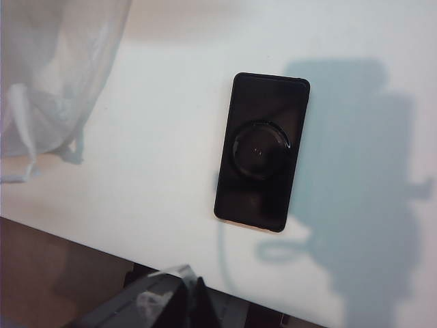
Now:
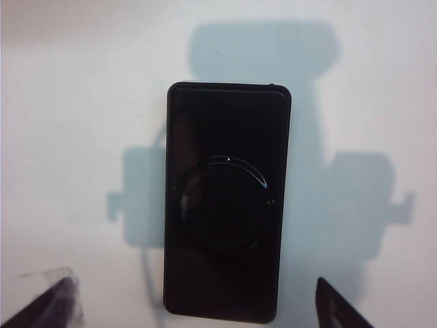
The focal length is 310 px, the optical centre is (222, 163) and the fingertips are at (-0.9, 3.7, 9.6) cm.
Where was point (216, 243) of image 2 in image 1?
[252, 173]
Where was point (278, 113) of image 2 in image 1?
[301, 97]
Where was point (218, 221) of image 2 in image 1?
[255, 159]
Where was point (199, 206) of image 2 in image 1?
[244, 149]
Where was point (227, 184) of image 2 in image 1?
[263, 137]
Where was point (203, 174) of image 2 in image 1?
[249, 129]
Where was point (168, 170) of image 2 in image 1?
[228, 125]
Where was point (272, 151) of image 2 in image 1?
[294, 119]
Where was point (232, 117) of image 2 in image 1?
[271, 96]
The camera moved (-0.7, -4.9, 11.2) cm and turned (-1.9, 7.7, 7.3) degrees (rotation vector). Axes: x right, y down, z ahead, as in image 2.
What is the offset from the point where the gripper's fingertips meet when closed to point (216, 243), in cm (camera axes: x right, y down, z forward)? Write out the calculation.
Match in image 1: (252, 173)
Lens distortion: small
Without the rotation = (252, 173) rotated by (1.9, -7.7, -7.3) degrees = (211, 161)
Shift in y = 161 - 243 = -82 px
Pixels from centre = 161 - 163 = -2 px
Depth = (focal length · move down - pixels from centre · move ahead) / shift = (310 · (-4.9) - (-2) · 11.2) / (-82) = (-1519 - (-22.4)) / (-82) = -1496.6 / (-82) = 18.3 cm
Right of the camera = (x - centre x) · depth / focal length = (216 - 222) · 18.3 / 310 = -0.4 cm
Down from the camera = (y - centre y) · depth / focal length = (243 - 163) · 18.3 / 310 = 4.7 cm
From the fingertips = (right, down, depth) - fingertips = (-0.4, 4.7, 18.3) - (-0.9, 3.7, 9.6) = (0.5, 1.0, 8.7) cm
Between the fingers? no
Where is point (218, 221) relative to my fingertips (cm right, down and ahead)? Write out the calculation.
Match in image 1: (255, 159)
Lens distortion: small
Without the rotation = (255, 159) rotated by (1.9, -7.7, -7.3) degrees = (212, 147)
Shift in y = 147 - 221 = -74 px
Pixels from centre = 147 - 163 = -16 px
Depth = (focal length · move down - pixels from centre · move ahead) / shift = (310 · (-4.9) - (-16) · 11.2) / (-74) = (-1519 - (-179.2)) / (-74) = -1339.8 / (-74) = 18.1 cm
Right of the camera = (x - centre x) · depth / focal length = (218 - 222) · 18.1 / 310 = -0.2 cm
Down from the camera = (y - centre y) · depth / focal length = (221 - 163) · 18.1 / 310 = 3.4 cm
From the fingertips = (right, down, depth) - fingertips = (-0.2, 3.4, 18.1) - (-0.9, 3.7, 9.6) = (0.7, -0.3, 8.5) cm
Between the fingers? no
